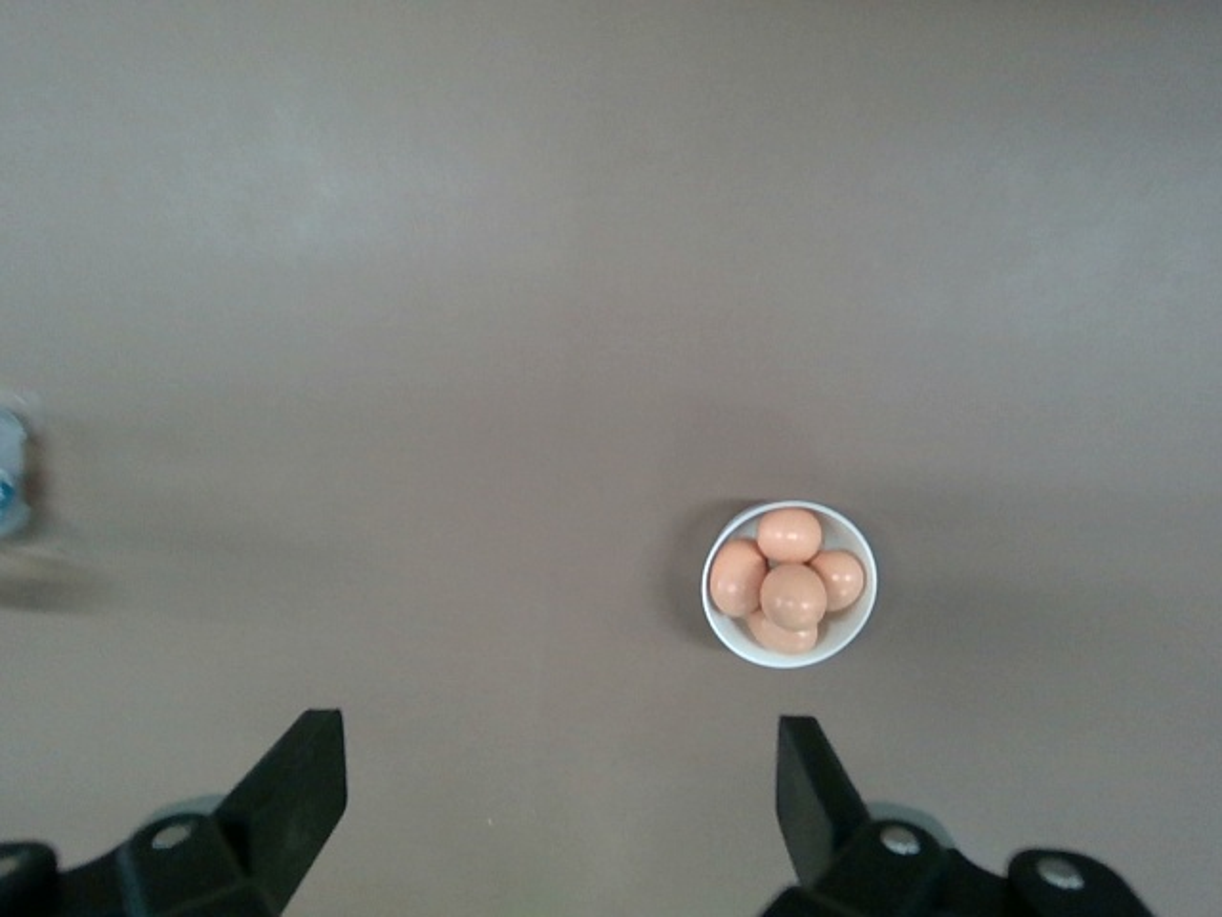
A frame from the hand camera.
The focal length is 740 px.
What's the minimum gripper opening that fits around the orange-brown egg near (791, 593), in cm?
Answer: My estimate is 4.2 cm.
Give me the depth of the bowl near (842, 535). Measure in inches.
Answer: The camera is 20.1 in from the bowl near (842, 535).
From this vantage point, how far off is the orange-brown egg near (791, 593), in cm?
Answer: Close to 47.9 cm.
